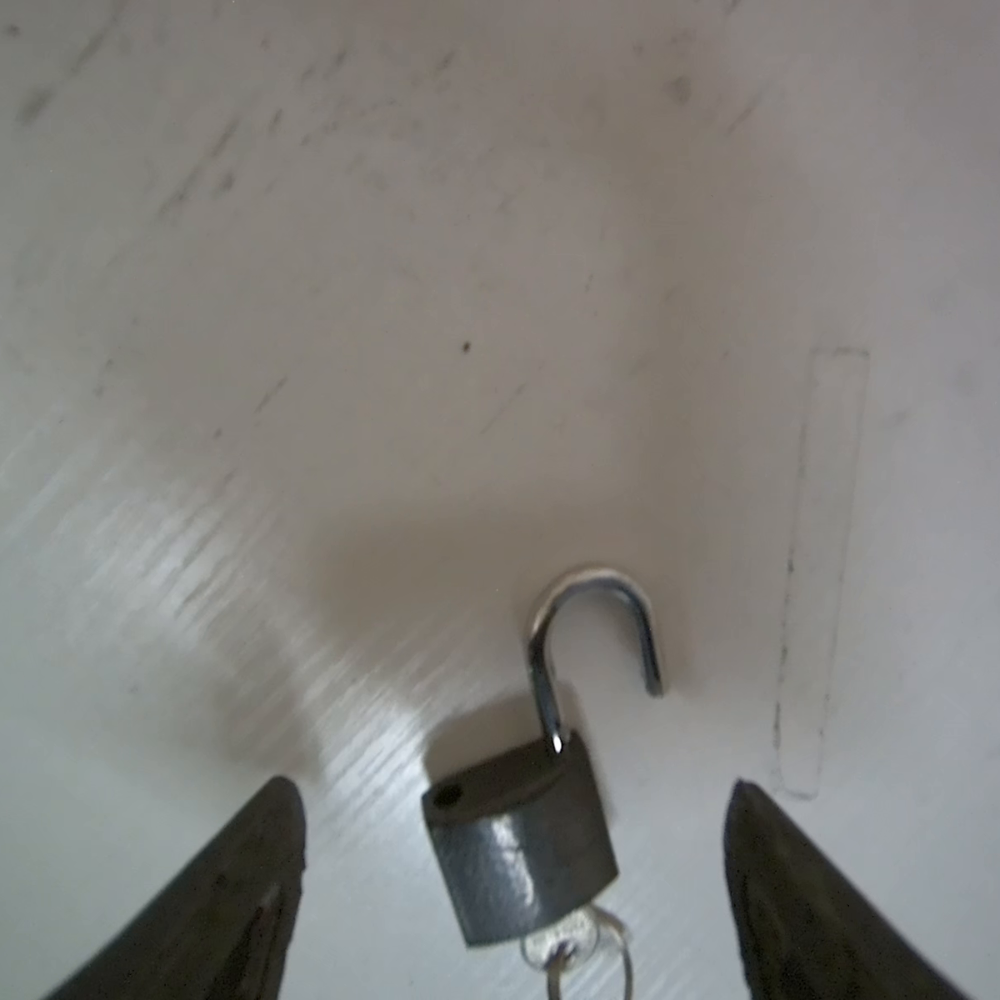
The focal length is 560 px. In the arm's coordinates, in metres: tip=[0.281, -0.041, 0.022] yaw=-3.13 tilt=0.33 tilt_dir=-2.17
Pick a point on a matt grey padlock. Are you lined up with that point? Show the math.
Matt grey padlock: pixel (518, 854)
Spot straight below the gripper: (506, 803)
Offset right in the picture: about 0.002 m
Offset up in the picture: about -0.010 m
Picture right, in the arm's axes = (cos(yaw), sin(yaw)) = (cos(-3.13), sin(-3.13)) = (-1.000, -0.012)
Picture up, in the arm's axes = (-sin(yaw), cos(yaw)) = (0.012, -1.000)
Move = offset right * picture right + offset up * picture up = 0.002 * (-1.000, -0.012) + (-0.010) * (0.012, -1.000) = (-0.002, 0.010) m
Goal = tip + move = (0.281, -0.041) + (-0.002, 0.010) = (0.279, -0.031) m
Length of the move = sqrt((-0.002)^2 + 0.010^2) = 0.010 m
Lined up (within 0.02 m)? 0.010 < 0.02, so yes
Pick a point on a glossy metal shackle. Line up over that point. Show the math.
Glossy metal shackle: pixel (541, 685)
Spot straight below the gripper: (506, 803)
Offset right in the picture: about 0.008 m
Offset up in the picture: about 0.016 m
Picture right, in the arm's axes = (cos(yaw), sin(yaw)) = (cos(-3.13), sin(-3.13)) = (-1.000, -0.012)
Picture up, in the arm's axes = (-sin(yaw), cos(yaw)) = (0.012, -1.000)
Move = offset right * picture right + offset up * picture up = 0.008 * (-1.000, -0.012) + 0.016 * (0.012, -1.000) = (-0.008, -0.016) m
Goal = tip + move = (0.281, -0.041) + (-0.008, -0.016) = (0.273, -0.057) m
Length of the move = sqrt((-0.008)^2 + (-0.016)^2) = 0.018 m
Lined up before the move (within 0.02 m)? 0.018 < 0.02, so yes
